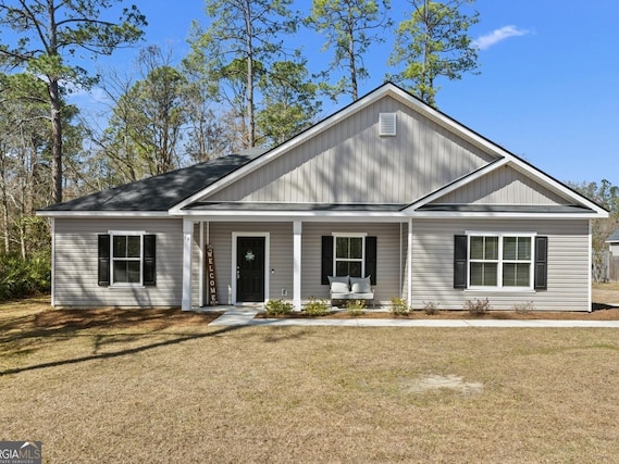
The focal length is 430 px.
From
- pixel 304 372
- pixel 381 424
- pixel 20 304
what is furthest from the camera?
pixel 20 304

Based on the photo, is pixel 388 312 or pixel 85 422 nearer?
pixel 85 422

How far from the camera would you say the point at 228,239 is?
1336cm

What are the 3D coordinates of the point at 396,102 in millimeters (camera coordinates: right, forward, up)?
(2648, 12886, 3932)

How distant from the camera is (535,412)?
4.97m

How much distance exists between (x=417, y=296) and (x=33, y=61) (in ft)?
54.7

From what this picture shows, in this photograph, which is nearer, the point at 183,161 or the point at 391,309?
the point at 391,309

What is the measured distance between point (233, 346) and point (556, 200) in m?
9.86

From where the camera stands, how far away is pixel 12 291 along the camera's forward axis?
15.3 m

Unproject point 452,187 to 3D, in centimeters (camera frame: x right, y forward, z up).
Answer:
(403, 1196, 126)

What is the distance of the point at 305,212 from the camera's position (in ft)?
39.4

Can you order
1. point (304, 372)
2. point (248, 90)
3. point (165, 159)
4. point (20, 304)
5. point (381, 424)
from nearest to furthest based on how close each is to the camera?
1. point (381, 424)
2. point (304, 372)
3. point (20, 304)
4. point (248, 90)
5. point (165, 159)

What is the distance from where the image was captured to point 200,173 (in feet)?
51.0

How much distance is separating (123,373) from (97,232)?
7.79m

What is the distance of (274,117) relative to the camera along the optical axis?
2657cm

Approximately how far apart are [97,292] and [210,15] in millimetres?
17850

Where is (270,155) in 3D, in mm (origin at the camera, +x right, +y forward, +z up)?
(-1143, 12544, 2233)

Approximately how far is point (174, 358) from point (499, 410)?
528 centimetres

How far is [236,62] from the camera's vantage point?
81.1ft

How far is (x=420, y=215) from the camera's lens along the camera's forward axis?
38.6ft

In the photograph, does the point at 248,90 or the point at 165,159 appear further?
the point at 165,159

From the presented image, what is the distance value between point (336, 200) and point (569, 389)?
815cm

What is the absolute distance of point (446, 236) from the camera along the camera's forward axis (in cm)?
1198
